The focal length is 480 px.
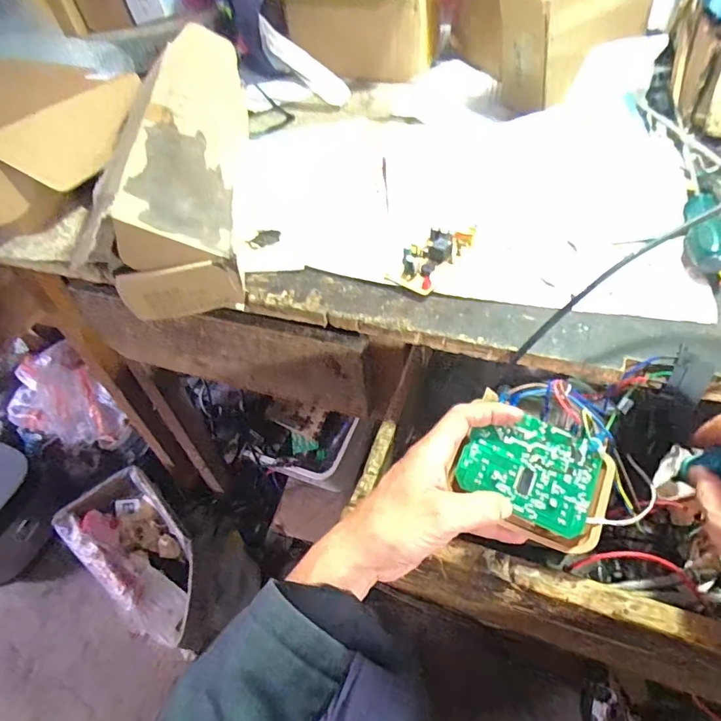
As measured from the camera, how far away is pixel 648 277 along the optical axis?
1.387ft

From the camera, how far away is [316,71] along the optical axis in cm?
68.2

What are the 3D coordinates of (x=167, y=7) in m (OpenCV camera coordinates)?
(-0.317, -0.581, 0.784)

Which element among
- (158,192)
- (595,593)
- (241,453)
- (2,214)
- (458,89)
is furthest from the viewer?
(241,453)

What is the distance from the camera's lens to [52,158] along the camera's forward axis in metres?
0.545

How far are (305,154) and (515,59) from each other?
284mm

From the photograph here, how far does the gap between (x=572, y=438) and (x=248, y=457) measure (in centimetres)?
76.3

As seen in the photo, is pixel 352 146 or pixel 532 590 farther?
pixel 352 146

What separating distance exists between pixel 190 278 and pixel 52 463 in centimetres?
107.9

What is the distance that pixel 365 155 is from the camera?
59.8 centimetres

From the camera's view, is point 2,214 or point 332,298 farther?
point 2,214

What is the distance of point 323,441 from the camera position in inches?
37.76

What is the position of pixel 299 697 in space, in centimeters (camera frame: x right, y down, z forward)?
(-3.9, 21.5, 30.3)

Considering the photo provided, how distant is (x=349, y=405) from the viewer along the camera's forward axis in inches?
23.00

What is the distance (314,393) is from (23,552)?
0.970 meters

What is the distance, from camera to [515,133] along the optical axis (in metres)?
0.609

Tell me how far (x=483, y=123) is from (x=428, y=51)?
18.0 centimetres

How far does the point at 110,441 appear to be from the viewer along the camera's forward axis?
117.5cm

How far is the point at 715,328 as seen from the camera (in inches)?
15.14

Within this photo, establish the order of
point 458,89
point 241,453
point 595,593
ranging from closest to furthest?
point 595,593
point 458,89
point 241,453

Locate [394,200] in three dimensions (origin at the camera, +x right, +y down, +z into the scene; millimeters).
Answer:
(38, -181, 539)

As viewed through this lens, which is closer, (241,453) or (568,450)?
(568,450)

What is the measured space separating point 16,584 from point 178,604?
0.439 meters
